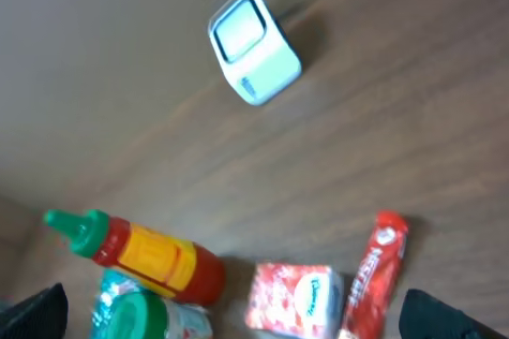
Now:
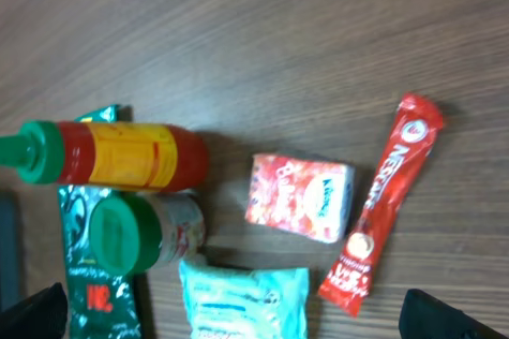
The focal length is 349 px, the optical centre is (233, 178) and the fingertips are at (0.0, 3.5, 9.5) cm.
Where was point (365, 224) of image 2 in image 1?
[350, 321]
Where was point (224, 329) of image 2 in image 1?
out of view
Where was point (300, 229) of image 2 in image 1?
[291, 328]
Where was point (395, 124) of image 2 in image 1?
[372, 233]
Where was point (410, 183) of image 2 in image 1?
[391, 284]
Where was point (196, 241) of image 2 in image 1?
out of view
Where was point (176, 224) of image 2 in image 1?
[183, 327]
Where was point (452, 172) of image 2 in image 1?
[426, 272]
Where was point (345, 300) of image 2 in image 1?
out of view
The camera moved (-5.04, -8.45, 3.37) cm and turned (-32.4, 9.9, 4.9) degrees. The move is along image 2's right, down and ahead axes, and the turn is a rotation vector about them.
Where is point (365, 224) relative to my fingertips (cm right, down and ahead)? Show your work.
In image 1: (350, 321)
Lens distortion: small
Without the rotation = (350, 321) rotated by (32.4, -9.9, -4.9) degrees = (283, 107)
Parallax in y = 107 - 224 = -117 px
Pixels from centre = 107 - 178 = -71 px
Depth = (focal length * move down - pixels from centre * move ahead) / parallax = (349 * (-8.45) - (-71) * 3.37) / (-117) = (-2949.05 - (-239.27)) / (-117) = -2709.78 / (-117) = 23.2 cm
Right of the camera = (x - centre x) * depth / focal length = (365 - 233) * 23.2 / 349 = 8.8 cm
Down from the camera = (y - centre y) * depth / focal length = (224 - 178) * 23.2 / 349 = 3.1 cm
From the fingertips = (right, down, depth) - fingertips = (8.8, 3.1, 23.2) - (0.0, 3.5, 9.5) = (8.8, -0.4, 13.7) cm
Between the fingers? no
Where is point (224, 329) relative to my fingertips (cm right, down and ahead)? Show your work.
In image 1: out of view, so can't triangulate
Depth ≈ 29.1 cm
Right of the camera = (x - centre x) * depth / focal length = (224 - 233) * 29.1 / 349 = -0.8 cm
Down from the camera = (y - centre y) * depth / focal length = (329 - 178) * 29.1 / 349 = 12.6 cm
From the fingertips = (right, down, depth) - fingertips = (-0.8, 12.6, 29.1) - (0.0, 3.5, 9.5) = (-0.8, 9.1, 19.6) cm
Between the fingers? no
